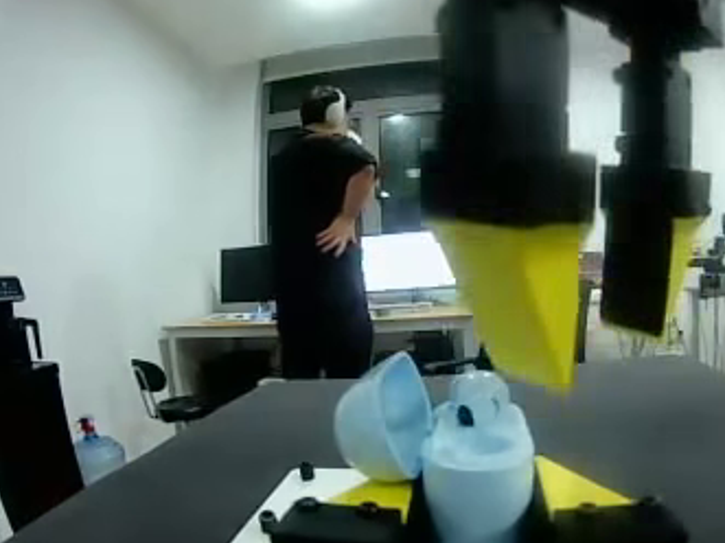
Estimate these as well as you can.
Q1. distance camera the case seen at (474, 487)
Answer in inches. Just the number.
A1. 3.3

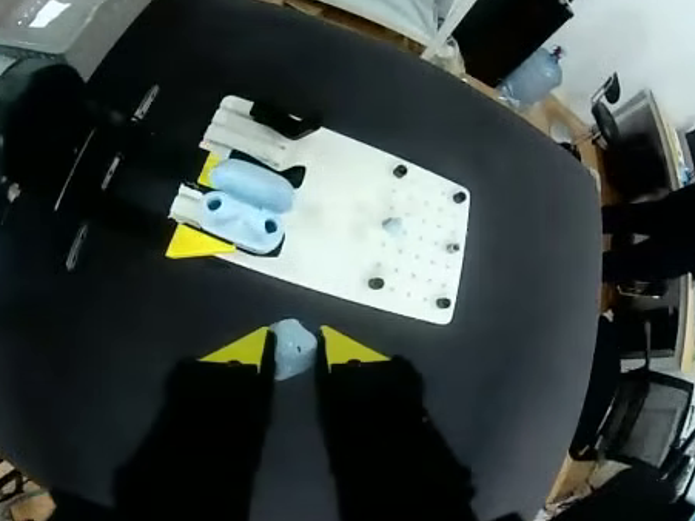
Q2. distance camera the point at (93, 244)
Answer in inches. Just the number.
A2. 8.9

